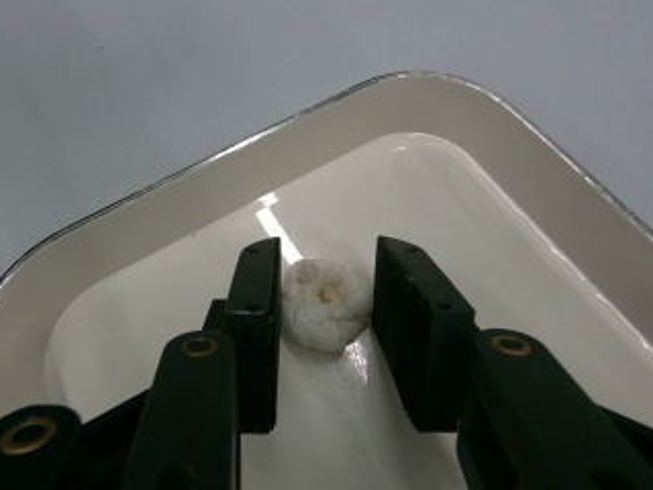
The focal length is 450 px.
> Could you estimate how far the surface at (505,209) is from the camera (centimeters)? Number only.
12.9
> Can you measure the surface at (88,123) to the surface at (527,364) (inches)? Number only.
5.8
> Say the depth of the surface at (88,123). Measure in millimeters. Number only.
146
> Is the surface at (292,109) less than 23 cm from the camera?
Yes
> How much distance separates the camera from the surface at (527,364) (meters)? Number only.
0.065
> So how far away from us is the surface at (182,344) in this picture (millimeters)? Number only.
66
